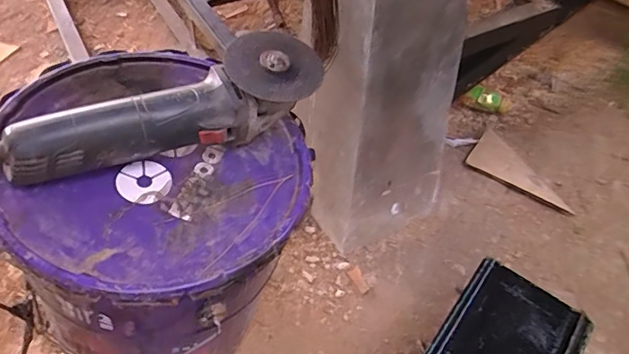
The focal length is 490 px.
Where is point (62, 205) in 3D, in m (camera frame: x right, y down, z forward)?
(-0.219, 0.025, 0.428)

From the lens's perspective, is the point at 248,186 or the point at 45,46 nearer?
the point at 248,186

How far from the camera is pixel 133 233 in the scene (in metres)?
0.43

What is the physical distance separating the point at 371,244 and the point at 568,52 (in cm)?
108.2

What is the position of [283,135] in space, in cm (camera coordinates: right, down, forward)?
(-3.4, -4.6, 53.6)

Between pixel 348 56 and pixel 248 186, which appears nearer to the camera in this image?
pixel 248 186

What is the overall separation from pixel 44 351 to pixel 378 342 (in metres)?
0.49

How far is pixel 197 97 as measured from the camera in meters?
0.46

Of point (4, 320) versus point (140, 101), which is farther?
point (4, 320)

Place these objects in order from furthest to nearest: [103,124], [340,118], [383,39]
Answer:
[340,118] > [383,39] > [103,124]

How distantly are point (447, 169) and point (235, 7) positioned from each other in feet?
2.67

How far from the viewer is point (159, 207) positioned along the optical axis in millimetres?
453

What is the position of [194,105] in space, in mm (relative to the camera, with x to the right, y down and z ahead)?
(-113, -67, 461)

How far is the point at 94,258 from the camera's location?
404mm

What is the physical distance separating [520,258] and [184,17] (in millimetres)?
1008

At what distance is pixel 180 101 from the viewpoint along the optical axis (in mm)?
457

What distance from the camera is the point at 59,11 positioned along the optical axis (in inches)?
51.79

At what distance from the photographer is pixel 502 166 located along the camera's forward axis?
105.2cm

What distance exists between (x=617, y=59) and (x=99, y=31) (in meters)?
1.56

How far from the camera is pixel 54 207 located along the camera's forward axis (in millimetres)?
423

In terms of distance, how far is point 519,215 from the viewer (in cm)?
98.3

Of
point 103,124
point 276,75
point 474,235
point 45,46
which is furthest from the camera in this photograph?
point 45,46

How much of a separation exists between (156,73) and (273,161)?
16.9 cm
